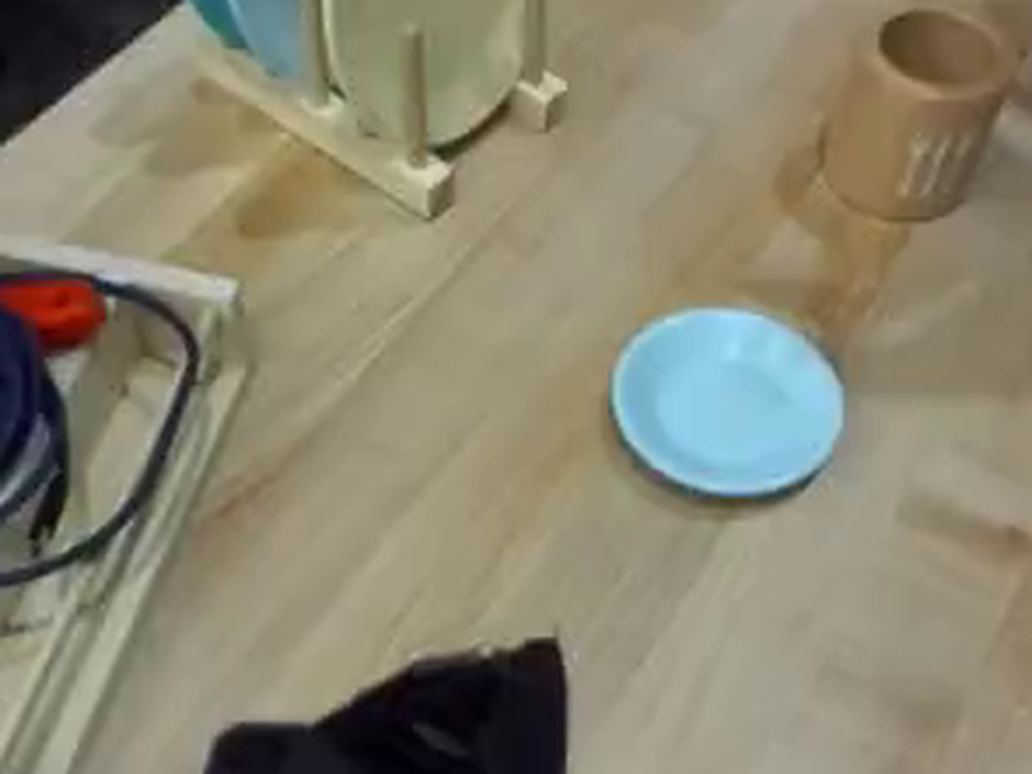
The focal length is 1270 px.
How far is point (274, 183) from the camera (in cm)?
48.7
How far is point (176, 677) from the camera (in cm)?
37.9
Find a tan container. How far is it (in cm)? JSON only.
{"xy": [935, 71], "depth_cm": 48.7}
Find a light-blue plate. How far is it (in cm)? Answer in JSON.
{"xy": [725, 379], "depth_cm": 44.7}
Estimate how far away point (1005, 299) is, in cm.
48.1
